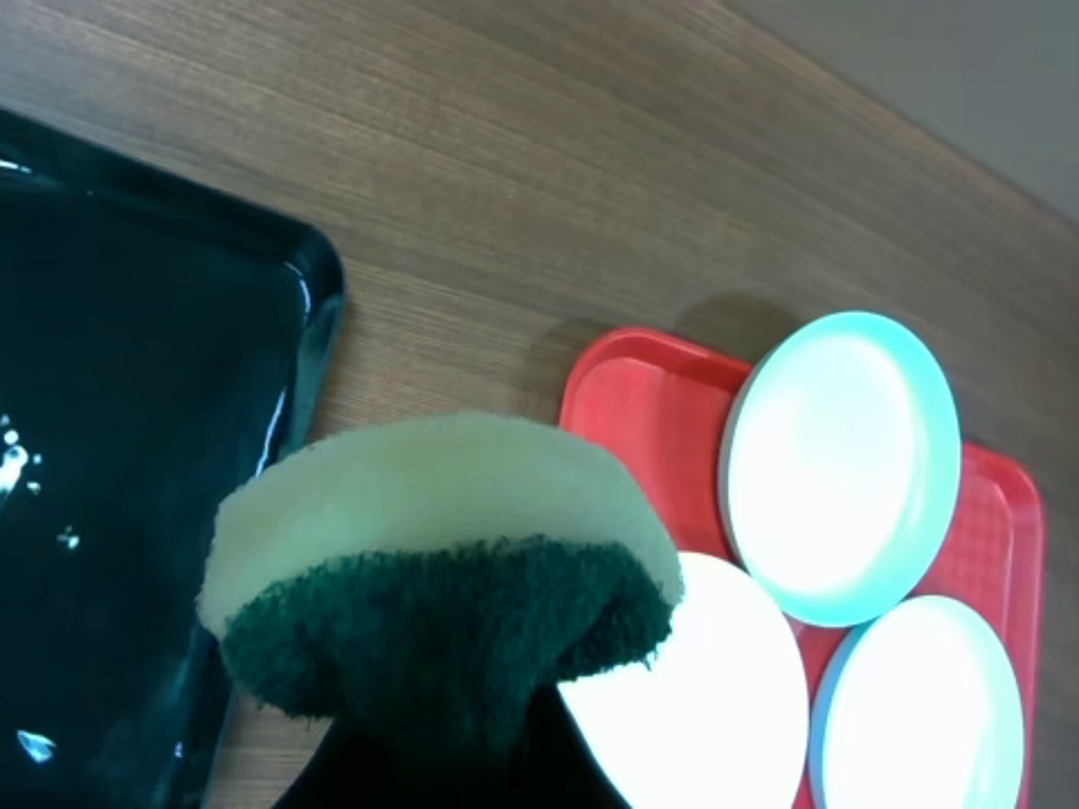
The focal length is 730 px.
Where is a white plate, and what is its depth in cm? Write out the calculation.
Location: (841, 437)
Opposite edges: (824, 625), (856, 312)
Apparent span = sqrt((856 - 824)^2 + (625 - 312)^2) = 315 px
Actual span ≈ 18.3 cm
Distance = focal length * actual span / apparent span = 730 * 18.3 / 315 = 42.4 cm
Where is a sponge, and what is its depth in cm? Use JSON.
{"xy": [441, 574], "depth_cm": 6.2}
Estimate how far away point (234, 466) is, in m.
0.32
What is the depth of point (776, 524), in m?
0.43
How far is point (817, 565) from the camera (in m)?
0.44
